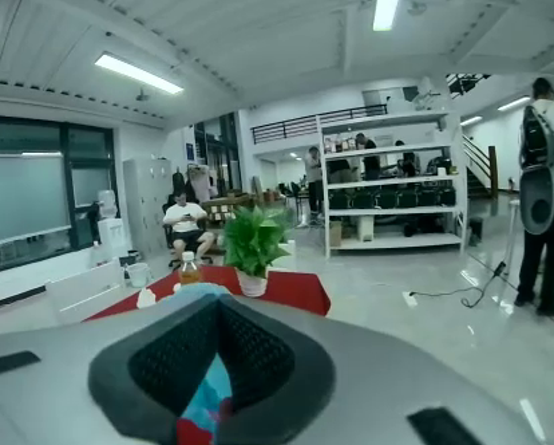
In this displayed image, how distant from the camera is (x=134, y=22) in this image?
3.289ft

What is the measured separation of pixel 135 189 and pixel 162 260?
1.312 metres

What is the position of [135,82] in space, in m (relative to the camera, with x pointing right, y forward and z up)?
(-1.927, 1.994, 2.028)

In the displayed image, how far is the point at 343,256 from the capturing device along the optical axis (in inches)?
114.76

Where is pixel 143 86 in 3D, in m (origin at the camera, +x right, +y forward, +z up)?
(-1.905, 2.166, 2.064)

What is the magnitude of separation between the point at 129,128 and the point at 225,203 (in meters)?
2.551

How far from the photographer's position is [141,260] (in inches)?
116.04

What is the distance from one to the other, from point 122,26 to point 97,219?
304.4 cm

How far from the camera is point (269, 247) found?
0.530 meters

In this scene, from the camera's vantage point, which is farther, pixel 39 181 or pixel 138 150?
pixel 138 150

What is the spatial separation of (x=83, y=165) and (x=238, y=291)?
366.1 centimetres

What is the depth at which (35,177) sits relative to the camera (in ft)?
4.989

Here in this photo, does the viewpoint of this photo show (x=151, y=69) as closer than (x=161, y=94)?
Yes

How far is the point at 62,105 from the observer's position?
151.9cm

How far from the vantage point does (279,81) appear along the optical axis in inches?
119.65

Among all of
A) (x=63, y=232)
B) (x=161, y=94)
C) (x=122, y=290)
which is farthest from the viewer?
(x=161, y=94)

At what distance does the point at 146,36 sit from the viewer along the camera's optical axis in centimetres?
118.2

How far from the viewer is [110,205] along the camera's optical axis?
7.633 feet

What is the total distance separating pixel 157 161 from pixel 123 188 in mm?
810

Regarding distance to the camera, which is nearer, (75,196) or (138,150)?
(75,196)

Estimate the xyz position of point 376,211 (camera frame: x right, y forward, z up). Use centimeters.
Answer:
(134.8, 273.4, 13.1)

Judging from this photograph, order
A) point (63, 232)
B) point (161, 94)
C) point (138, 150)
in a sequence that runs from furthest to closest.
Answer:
point (138, 150) > point (161, 94) > point (63, 232)

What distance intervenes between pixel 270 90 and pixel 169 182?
2.588 meters
